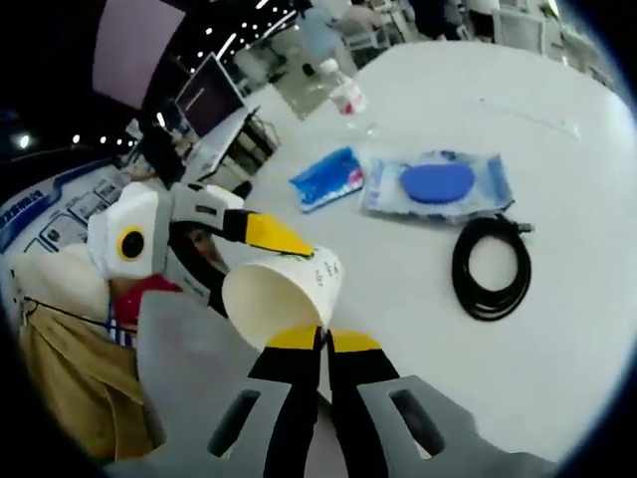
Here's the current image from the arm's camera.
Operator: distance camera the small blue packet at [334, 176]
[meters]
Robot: 0.362 meters
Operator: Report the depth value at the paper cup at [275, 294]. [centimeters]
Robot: 11.3 centimeters
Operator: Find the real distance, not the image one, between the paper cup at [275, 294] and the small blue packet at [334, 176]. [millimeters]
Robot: 288 millimeters
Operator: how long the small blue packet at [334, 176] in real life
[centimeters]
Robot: 11.9 centimeters
